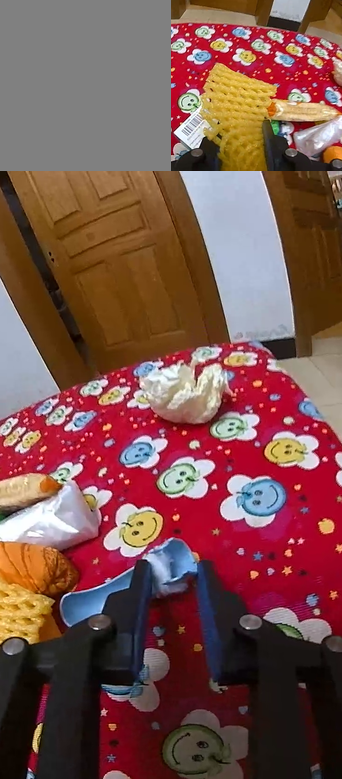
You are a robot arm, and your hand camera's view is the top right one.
Which of these is closer to the viewer: the barcode card at 191,131 or the long snack pack at 303,111?
It's the barcode card.
How far is the spot at 283,111 away from the long snack pack at 303,111 (cm)?
About 2.5 cm.
Would the spot at 229,63 be more than 60 cm from the camera in this shot? Return a boolean.
false
I'm wondering how far the barcode card at 191,131 is from the spot at 269,150. Report lengths in cm.
Around 8.6 cm.
Which is the closer of the two, the spot at 325,24 or the spot at 280,54?
The spot at 280,54 is closest.
Next, the distance between the spot at 325,24 and the spot at 261,108. Report lengths in cm.
Best guess: 233.8 cm.
What's the depth of the spot at 261,108 in this frame (cm)?
Roughly 12.7 cm from the viewpoint.
